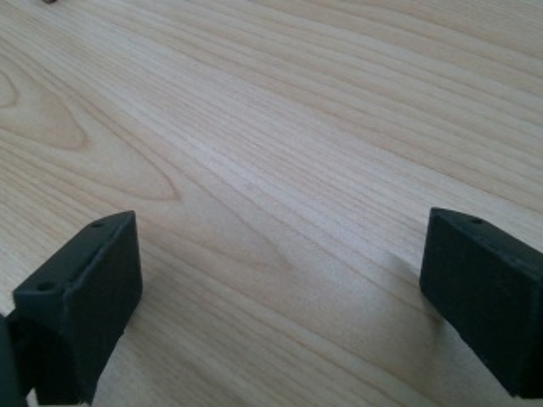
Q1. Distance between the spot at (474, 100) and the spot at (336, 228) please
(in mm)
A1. about 79 mm

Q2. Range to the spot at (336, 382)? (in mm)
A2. about 93 mm

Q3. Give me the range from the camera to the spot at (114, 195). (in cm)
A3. about 11.5 cm

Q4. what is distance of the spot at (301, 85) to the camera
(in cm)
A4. about 14.3 cm

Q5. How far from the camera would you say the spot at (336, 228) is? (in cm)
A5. about 11.5 cm

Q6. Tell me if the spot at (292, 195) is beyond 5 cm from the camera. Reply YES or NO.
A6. YES

